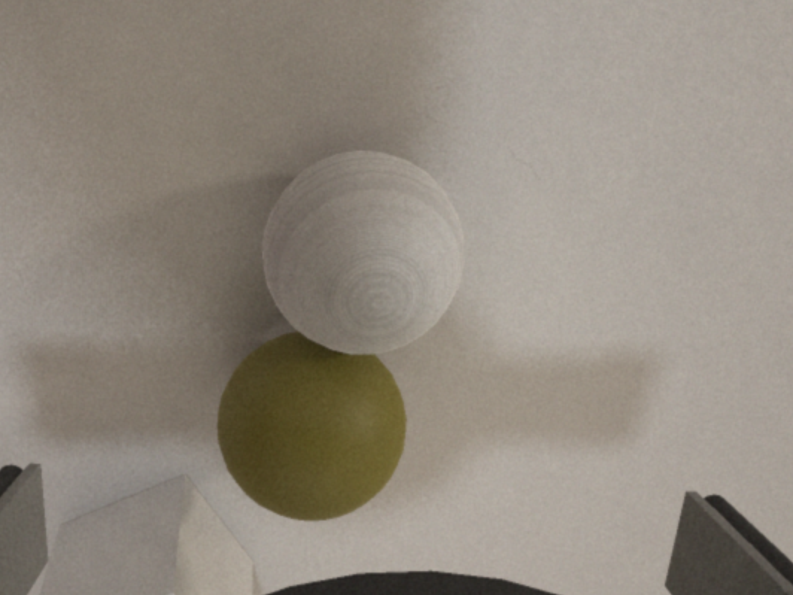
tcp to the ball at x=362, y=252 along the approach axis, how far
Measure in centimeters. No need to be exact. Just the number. 2
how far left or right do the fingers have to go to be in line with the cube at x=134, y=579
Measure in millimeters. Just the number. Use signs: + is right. -51
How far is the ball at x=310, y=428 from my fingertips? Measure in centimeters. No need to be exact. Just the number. 3
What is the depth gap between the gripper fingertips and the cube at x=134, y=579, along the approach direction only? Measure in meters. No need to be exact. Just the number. 0.04
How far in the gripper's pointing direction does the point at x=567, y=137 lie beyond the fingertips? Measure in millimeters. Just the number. 56
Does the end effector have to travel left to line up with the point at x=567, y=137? Nope.
